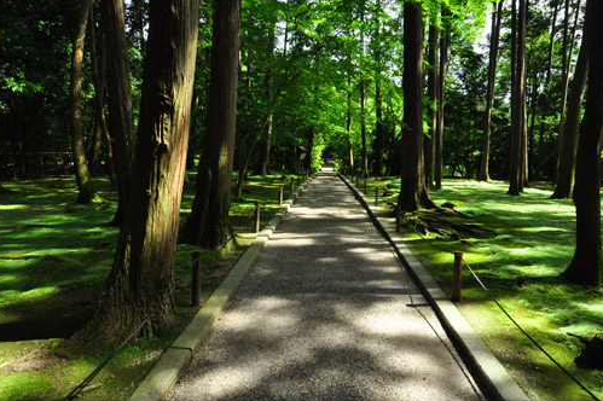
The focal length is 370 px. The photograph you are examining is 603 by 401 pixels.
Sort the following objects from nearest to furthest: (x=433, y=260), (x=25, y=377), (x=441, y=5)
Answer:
(x=25, y=377), (x=433, y=260), (x=441, y=5)

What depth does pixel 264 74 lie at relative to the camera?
1560cm

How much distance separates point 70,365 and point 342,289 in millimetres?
3638

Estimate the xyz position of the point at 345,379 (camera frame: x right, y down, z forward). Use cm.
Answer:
(43, 168, 360)

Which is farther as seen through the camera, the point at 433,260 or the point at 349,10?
the point at 349,10

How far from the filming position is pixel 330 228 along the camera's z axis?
35.0 feet

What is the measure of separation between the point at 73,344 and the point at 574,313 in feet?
19.7

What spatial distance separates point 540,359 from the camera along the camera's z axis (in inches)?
148

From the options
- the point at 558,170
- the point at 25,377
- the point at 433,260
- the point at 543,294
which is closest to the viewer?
the point at 25,377

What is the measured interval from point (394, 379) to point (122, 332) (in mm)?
2887

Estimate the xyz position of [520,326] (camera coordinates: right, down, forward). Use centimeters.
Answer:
(259, 148, 431)

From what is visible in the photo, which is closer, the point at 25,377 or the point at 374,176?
the point at 25,377

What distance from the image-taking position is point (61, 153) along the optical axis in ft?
80.9

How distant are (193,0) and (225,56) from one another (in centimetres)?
400

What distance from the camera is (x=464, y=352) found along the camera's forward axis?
4.03 metres

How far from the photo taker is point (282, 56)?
45.0ft

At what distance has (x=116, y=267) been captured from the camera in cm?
425

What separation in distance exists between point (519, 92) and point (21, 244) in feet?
73.0

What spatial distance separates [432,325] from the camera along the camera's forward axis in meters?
4.75

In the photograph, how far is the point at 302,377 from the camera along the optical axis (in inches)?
144

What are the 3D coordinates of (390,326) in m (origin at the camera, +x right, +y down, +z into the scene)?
(1.15, 1.58, 4.73)

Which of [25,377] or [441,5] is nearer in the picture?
[25,377]

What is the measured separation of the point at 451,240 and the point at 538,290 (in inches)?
131
